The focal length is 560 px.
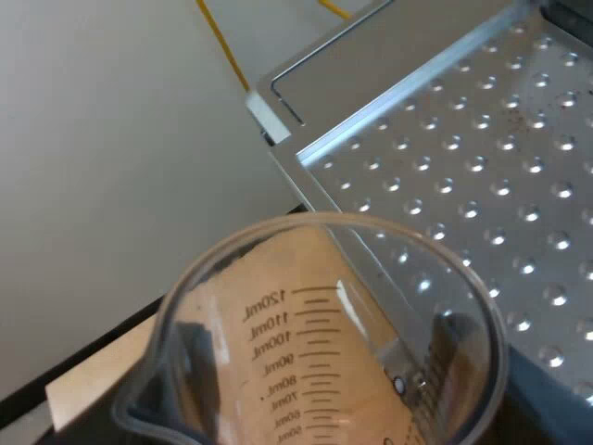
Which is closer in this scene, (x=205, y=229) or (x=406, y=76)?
(x=406, y=76)

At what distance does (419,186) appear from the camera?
28.2 centimetres

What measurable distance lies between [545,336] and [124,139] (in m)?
0.970

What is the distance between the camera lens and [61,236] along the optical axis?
3.786 ft

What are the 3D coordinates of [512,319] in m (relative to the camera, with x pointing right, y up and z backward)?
(0.087, -0.035, -0.237)

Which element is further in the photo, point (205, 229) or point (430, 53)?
point (205, 229)

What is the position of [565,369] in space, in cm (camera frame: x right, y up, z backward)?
(10.2, -5.2, -22.1)

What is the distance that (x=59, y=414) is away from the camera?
2.212 ft

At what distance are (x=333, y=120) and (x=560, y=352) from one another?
0.164m

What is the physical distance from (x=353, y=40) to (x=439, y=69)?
0.060 m

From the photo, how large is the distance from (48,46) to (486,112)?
31.99 inches

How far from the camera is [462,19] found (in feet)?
1.026

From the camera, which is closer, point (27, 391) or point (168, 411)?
point (168, 411)

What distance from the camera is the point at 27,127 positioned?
964mm

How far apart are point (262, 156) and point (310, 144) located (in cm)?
97.3

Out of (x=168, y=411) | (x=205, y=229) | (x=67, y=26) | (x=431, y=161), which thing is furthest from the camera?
(x=205, y=229)

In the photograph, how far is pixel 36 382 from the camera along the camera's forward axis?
4.685 feet

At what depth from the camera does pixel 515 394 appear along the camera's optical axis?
0.271 ft

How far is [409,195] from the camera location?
282 mm

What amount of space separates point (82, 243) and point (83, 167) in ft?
0.647

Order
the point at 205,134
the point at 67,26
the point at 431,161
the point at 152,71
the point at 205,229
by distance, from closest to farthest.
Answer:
the point at 431,161, the point at 67,26, the point at 152,71, the point at 205,134, the point at 205,229

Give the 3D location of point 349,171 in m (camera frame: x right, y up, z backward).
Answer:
(0.024, 0.035, -0.298)

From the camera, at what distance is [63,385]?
694 mm
